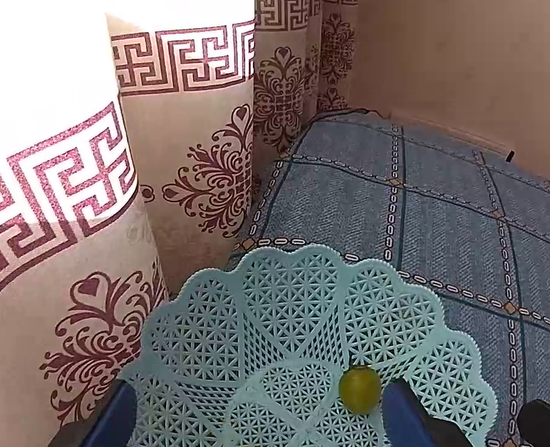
* **the point at (x=344, y=361)-the point at (x=64, y=282) closer to camera:** The point at (x=64, y=282)
* **the patterned curtain at (x=16, y=204)/the blue checked bedspread at (x=536, y=235) closer to camera:** The patterned curtain
* **distance camera to the point at (x=101, y=197):** 0.142 meters
* **depth at the point at (x=266, y=212):** 0.358 meters
* **distance camera to the mint lattice basket at (x=383, y=308):** 0.247 meters
* **the point at (x=205, y=356) distance from lens:** 0.226 meters
